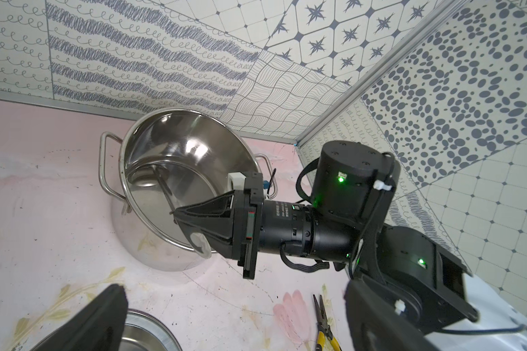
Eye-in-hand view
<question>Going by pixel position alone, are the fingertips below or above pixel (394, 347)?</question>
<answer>above</answer>
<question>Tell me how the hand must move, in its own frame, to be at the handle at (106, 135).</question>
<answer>7.4 in to the left, 1.0 in down, 10.2 in forward</answer>
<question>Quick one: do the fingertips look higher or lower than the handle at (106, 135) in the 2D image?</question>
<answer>lower</answer>
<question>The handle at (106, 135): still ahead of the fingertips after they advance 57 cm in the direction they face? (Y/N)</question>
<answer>N</answer>
